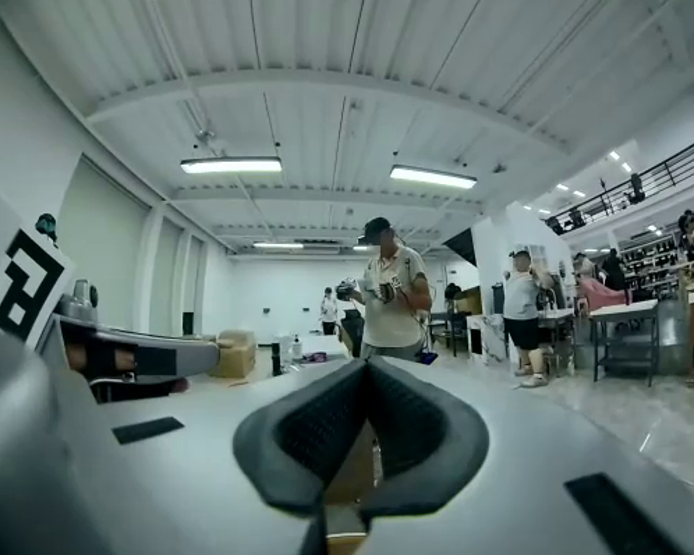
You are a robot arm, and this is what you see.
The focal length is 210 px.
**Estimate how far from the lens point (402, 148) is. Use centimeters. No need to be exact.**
210

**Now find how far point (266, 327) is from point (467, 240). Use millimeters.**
5250

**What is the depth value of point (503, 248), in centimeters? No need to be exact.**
293

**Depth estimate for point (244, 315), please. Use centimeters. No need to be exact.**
505

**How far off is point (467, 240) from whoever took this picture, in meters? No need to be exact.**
4.38

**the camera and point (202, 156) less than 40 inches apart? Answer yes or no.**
no

